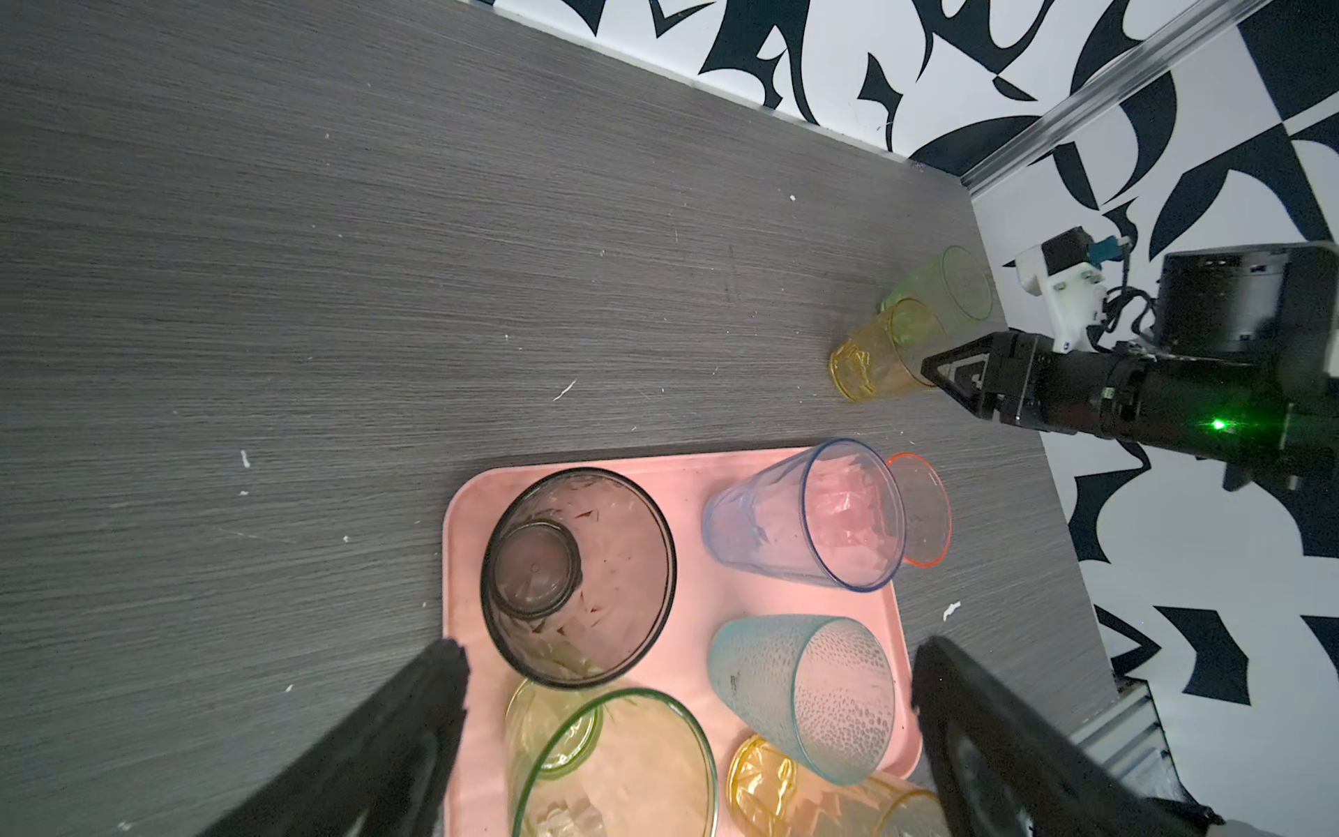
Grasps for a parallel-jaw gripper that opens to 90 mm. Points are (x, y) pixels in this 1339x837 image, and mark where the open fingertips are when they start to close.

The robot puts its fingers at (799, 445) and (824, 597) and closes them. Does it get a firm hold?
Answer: Yes

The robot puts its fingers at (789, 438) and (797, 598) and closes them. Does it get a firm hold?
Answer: Yes

